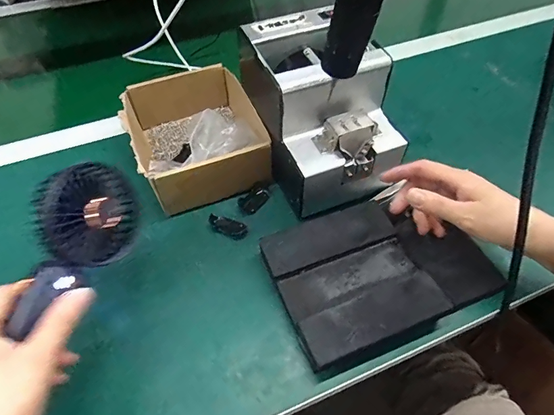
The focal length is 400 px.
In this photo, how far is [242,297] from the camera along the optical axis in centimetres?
40.8

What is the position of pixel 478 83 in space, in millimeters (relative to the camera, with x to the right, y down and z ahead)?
(320, -198, 623)

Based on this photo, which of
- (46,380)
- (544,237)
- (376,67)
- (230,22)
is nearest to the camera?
(46,380)

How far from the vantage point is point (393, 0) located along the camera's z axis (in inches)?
50.21

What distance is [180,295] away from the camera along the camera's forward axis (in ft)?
1.34

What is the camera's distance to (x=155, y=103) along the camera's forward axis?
0.65 metres

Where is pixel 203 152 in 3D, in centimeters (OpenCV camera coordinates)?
(-8.5, -6.3, 45.3)

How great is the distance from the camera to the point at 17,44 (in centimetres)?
91.3

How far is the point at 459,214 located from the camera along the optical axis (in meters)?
0.37

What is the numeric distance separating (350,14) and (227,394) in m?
0.34

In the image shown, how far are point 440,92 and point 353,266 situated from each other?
14.44 inches

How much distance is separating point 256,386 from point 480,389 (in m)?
0.37

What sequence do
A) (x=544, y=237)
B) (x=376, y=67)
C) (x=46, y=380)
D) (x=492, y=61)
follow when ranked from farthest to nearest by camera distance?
(x=492, y=61), (x=376, y=67), (x=544, y=237), (x=46, y=380)

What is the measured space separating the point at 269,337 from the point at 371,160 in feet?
0.69

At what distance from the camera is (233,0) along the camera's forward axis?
2.945 feet

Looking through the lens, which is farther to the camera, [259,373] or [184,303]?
[184,303]

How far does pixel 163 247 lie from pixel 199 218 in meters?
0.05

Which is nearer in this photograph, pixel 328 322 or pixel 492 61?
pixel 328 322

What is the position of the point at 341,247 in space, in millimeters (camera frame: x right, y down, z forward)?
(66, 41, 412)

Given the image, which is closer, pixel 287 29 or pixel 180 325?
pixel 180 325

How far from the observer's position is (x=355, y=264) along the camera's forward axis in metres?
0.41

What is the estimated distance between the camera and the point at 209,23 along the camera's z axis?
944 mm

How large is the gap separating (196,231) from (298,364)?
0.588 feet
